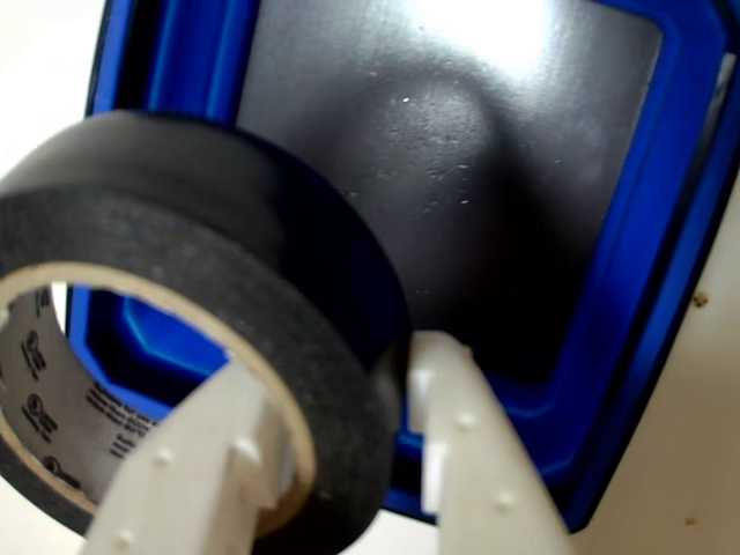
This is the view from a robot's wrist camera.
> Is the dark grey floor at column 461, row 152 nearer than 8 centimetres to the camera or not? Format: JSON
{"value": false}
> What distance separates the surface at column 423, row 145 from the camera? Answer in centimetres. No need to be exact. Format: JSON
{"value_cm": 18}
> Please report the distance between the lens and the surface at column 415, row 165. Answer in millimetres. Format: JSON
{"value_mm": 179}
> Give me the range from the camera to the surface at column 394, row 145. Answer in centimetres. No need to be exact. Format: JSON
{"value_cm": 18}
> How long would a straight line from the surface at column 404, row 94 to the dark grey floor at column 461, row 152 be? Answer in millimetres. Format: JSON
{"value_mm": 50}
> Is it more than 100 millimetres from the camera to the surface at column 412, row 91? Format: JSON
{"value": true}
